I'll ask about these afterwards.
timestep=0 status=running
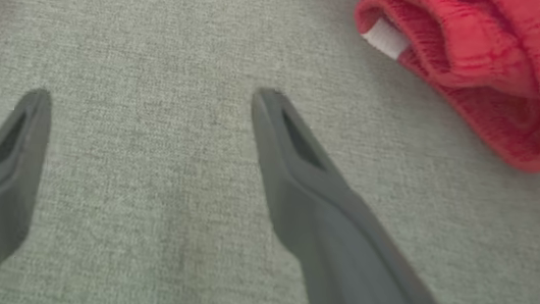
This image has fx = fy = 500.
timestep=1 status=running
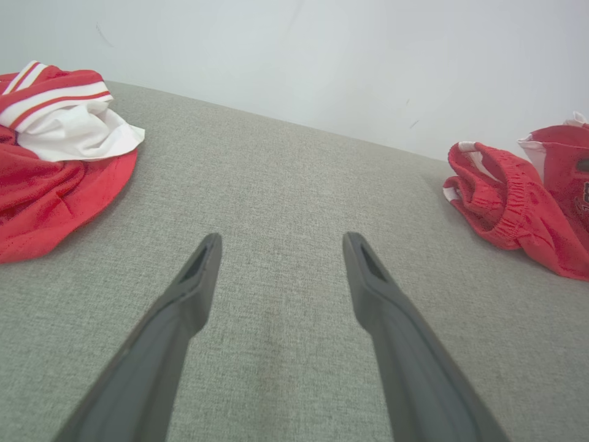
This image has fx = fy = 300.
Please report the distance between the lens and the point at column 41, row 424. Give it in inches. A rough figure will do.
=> I'd say 5 inches.
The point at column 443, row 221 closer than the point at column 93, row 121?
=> No
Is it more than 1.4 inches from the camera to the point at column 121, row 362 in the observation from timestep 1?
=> Yes
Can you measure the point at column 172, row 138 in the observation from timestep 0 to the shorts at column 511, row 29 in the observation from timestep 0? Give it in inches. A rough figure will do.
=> Around 5 inches.
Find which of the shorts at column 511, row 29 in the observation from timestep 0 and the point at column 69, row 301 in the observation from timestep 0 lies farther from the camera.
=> Probably the shorts at column 511, row 29 in the observation from timestep 0.
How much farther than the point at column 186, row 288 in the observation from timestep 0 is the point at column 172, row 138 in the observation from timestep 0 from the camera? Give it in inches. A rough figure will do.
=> Approximately 1 inch.
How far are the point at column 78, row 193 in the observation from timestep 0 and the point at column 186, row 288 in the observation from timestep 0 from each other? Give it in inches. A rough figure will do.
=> I get 2 inches.
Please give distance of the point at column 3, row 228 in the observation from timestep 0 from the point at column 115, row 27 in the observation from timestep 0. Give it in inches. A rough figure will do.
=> Around 5 inches.
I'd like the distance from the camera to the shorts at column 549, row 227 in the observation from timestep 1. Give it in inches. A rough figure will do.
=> Maybe 10 inches.
